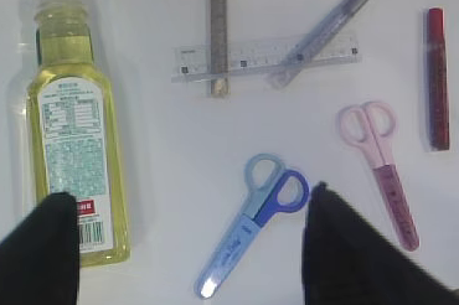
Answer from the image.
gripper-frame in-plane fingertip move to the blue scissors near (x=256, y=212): Right 53 mm, down 199 mm.
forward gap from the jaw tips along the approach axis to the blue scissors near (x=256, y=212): 302 mm.
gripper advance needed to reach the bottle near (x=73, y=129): 269 mm.
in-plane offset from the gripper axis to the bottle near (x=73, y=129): Left 77 mm, down 111 mm.
